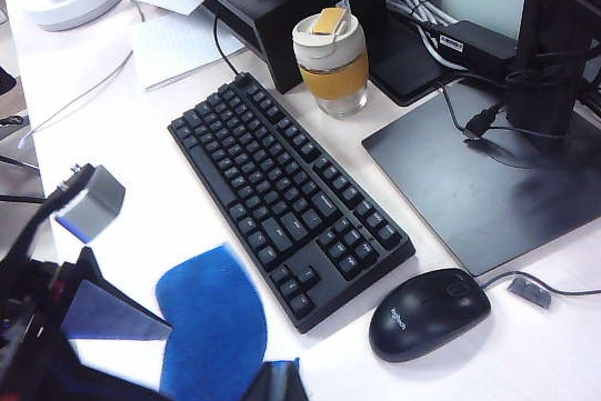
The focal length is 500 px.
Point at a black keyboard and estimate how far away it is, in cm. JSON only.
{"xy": [320, 240], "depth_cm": 50.0}
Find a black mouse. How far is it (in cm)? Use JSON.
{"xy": [441, 303], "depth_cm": 43.7}
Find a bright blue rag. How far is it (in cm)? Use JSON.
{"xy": [209, 300], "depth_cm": 50.8}
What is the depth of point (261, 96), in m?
0.656
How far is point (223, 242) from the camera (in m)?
0.566
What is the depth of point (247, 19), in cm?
63.8
